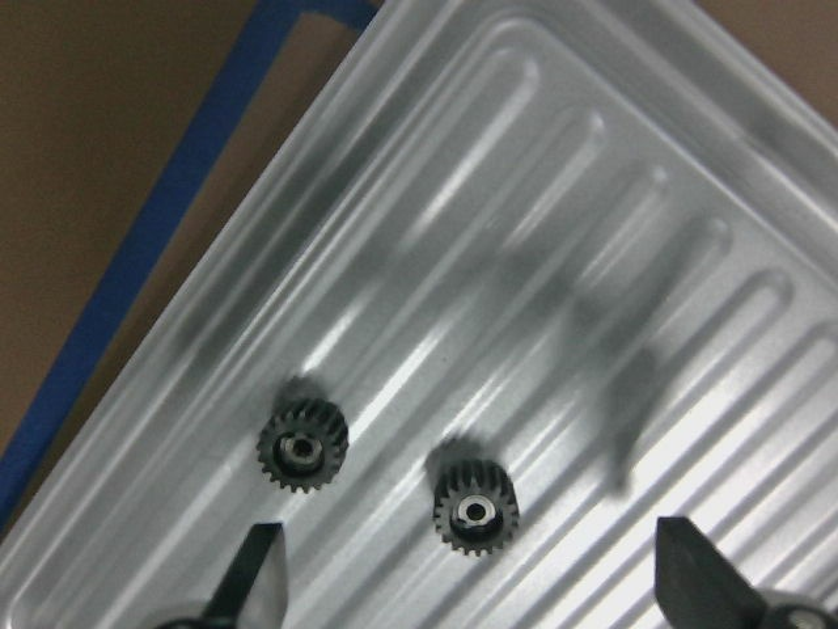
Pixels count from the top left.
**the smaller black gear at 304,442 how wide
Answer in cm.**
Around 2.1 cm across.

